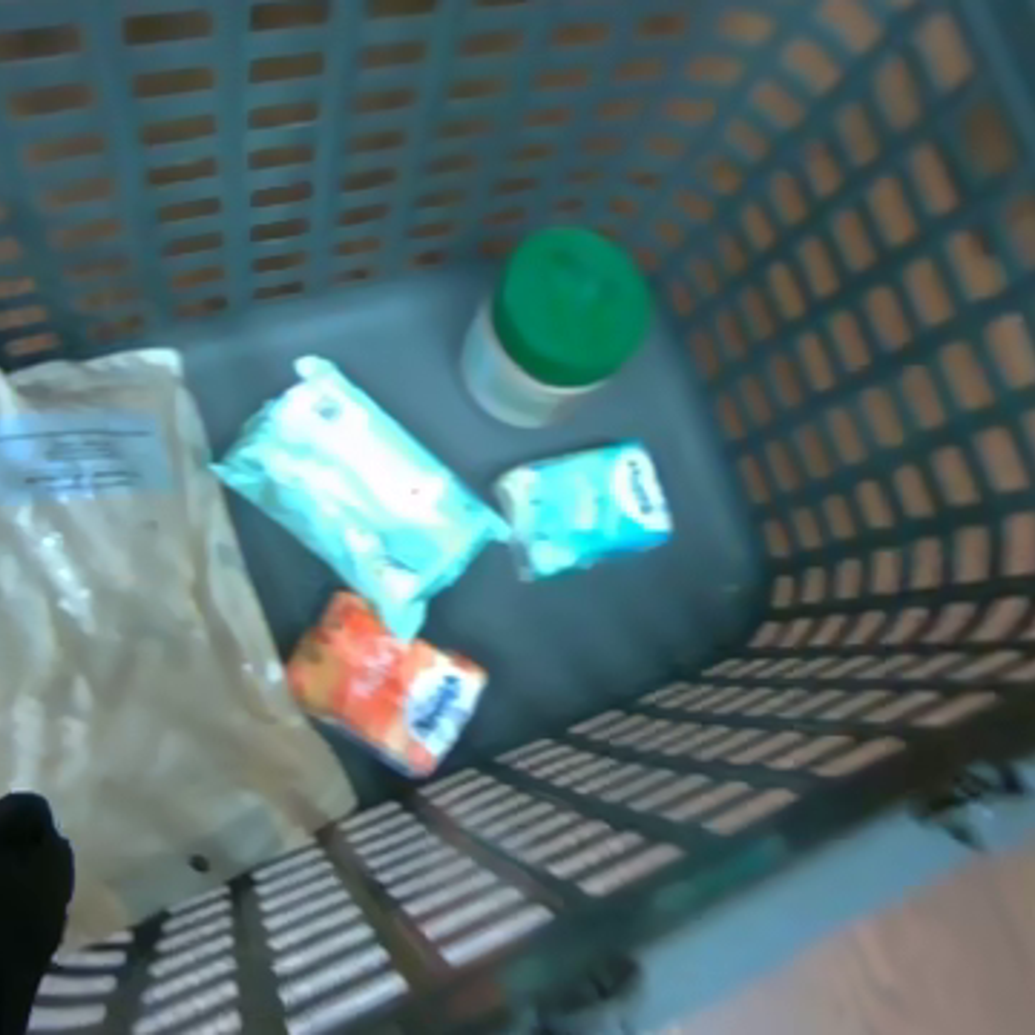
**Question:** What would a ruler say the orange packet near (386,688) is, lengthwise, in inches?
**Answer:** 3.1 inches.

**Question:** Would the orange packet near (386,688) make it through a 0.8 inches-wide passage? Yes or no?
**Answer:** No.

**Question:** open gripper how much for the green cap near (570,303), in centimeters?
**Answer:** 7.1 centimeters.

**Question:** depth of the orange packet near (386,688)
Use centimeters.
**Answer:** 39.8 centimeters.

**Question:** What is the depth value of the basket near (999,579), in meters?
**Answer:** 0.346 meters.

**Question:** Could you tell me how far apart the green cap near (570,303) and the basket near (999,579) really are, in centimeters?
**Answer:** 20.2 centimeters.

